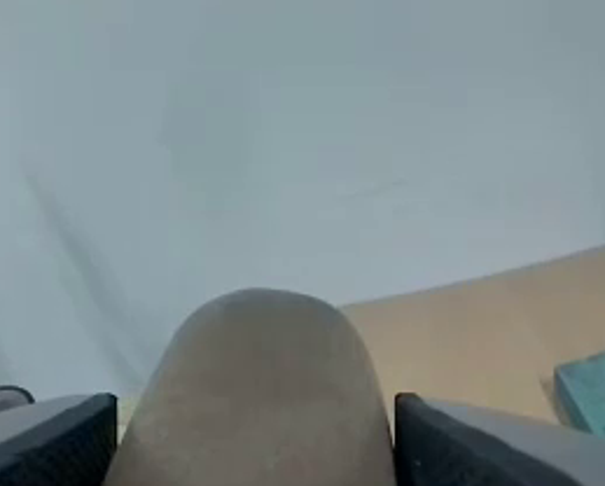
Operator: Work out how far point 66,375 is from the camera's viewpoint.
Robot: 139cm
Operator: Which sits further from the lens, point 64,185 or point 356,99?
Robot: point 64,185
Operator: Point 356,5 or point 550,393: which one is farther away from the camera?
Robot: point 356,5
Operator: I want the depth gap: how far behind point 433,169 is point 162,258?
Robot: 27cm
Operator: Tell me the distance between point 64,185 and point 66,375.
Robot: 93cm
